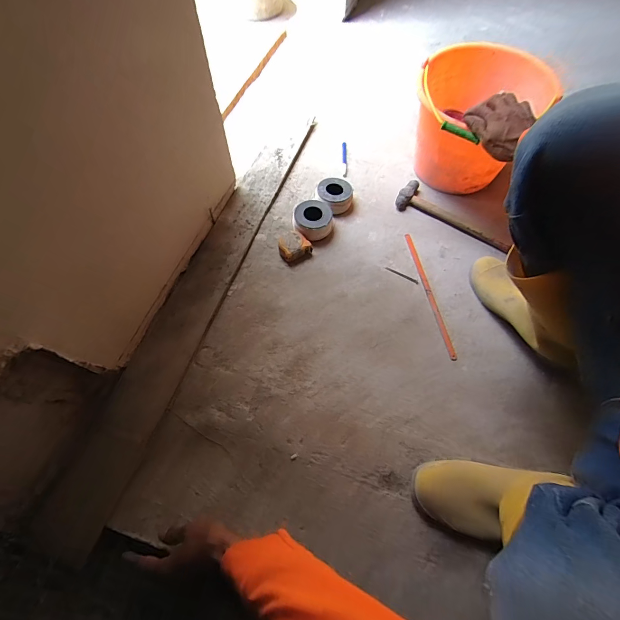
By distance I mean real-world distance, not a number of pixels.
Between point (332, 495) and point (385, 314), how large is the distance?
34.1 centimetres

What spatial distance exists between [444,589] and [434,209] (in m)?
0.715

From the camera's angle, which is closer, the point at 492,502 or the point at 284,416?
the point at 492,502

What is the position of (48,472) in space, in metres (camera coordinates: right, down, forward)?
(-0.418, 0.260, 0.545)

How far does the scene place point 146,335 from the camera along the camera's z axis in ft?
2.166

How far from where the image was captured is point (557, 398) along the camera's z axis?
60.0 centimetres

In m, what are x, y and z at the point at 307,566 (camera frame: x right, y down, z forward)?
(-0.003, 0.284, 0.378)

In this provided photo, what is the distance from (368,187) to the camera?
0.855m

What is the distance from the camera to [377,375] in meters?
0.638

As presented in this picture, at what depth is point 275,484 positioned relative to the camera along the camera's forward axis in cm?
54.9

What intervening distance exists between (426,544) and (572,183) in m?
0.519

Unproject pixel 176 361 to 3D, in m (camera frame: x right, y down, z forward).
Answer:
(-0.250, 0.096, 0.638)

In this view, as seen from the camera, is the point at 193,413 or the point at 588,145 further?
the point at 193,413

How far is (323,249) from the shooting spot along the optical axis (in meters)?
0.772

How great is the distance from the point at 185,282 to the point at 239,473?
1.280 feet

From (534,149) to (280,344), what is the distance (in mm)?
489

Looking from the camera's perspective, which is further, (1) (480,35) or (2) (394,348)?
(1) (480,35)

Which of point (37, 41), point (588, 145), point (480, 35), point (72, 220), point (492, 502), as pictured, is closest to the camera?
point (588, 145)

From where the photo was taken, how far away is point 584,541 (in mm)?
188

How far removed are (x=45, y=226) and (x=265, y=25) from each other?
1192 mm

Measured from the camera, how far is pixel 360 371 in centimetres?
64.1

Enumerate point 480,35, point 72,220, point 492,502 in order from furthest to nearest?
1. point 480,35
2. point 72,220
3. point 492,502

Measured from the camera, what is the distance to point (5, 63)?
23.03 inches
